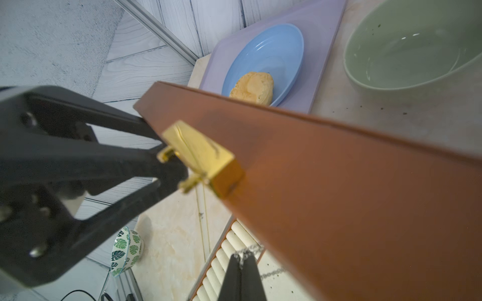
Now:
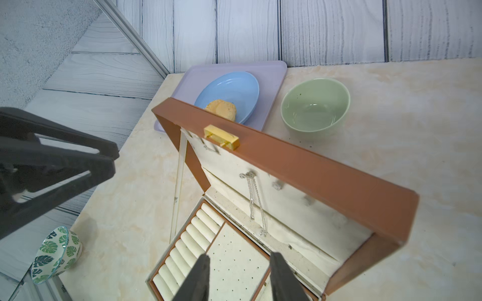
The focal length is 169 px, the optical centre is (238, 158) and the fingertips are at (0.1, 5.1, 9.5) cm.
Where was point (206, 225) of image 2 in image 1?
[244, 244]
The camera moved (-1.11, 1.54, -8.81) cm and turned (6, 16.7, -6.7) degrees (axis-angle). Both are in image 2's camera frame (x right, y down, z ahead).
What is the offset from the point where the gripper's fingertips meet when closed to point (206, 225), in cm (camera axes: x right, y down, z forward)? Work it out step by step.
Same point in image 1: (244, 244)
Lens distortion: small
Corrected for the turn = (244, 244) rotated by (-6, -16.7, 6.7) degrees = (180, 269)
Parallax in y = 269 - 225 = 44 px
Pixels from centre = 269 - 158 = 111 px
Depth = (focal length * move down - pixels from centre * move ahead) / parallax = (169 * 1.54 - 111 * (-8.81)) / 44 = (260.26 - (-977.91)) / 44 = 1238.17 / 44 = 28.1 cm
Right of the camera ≈ -5.2 cm
Down from the camera ≈ 10.4 cm
Offset = (right, down, depth) - fingertips = (-5.2, 10.4, 28.1) - (0.1, 5.1, 9.5) = (-5.3, 5.3, 18.6) cm
Would closing now pinch that exact spot? no
